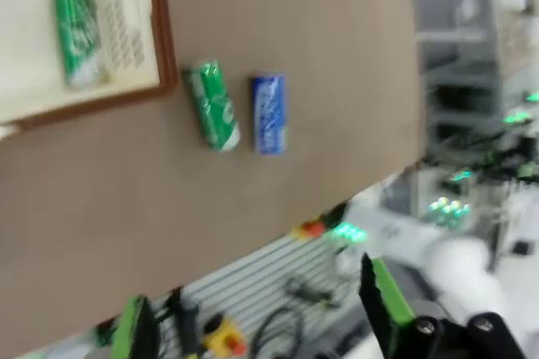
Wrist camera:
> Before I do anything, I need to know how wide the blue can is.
approximately 5.3 centimeters
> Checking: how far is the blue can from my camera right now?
approximately 59.0 centimeters
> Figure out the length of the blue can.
approximately 12.8 centimeters
